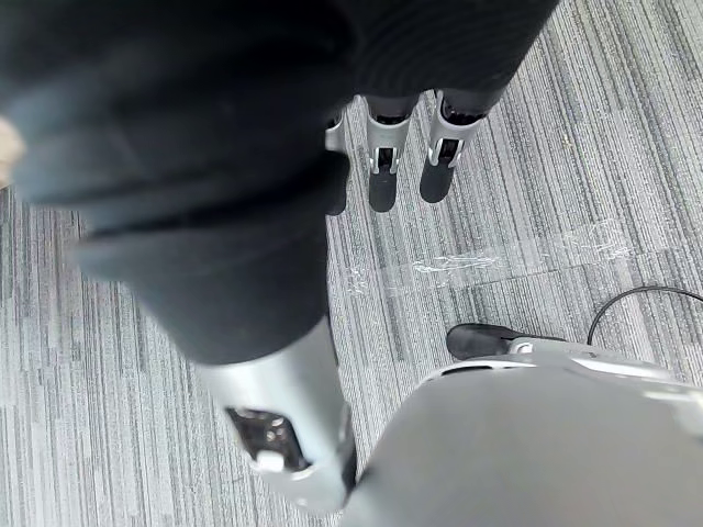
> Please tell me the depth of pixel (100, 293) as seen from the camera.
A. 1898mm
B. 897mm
B
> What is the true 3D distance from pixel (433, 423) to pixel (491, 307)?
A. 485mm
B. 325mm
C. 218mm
A
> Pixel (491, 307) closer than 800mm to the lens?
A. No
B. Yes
B
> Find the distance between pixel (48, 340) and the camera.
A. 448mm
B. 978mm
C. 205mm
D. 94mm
B
